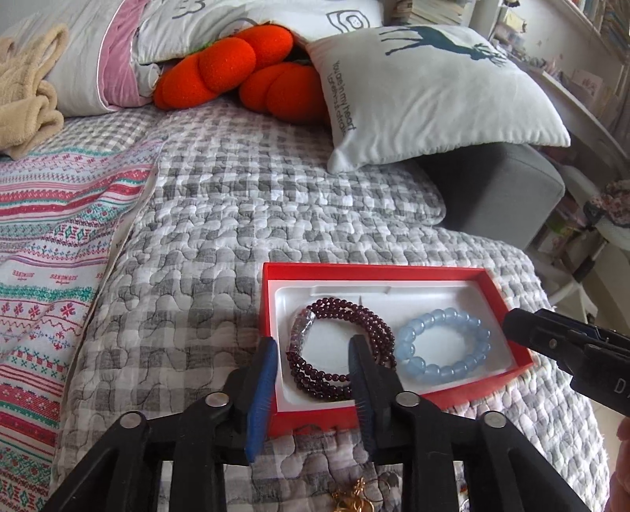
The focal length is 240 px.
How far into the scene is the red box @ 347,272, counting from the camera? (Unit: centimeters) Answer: Roughly 19.1 cm.
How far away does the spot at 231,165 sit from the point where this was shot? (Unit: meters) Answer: It's 0.378 m away.
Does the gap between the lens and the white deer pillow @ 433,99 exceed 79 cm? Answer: No
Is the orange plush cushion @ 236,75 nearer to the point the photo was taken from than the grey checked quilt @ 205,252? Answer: No
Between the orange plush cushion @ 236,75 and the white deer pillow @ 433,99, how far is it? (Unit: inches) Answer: Estimated: 15.9 in.
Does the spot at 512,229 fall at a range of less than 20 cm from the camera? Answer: No
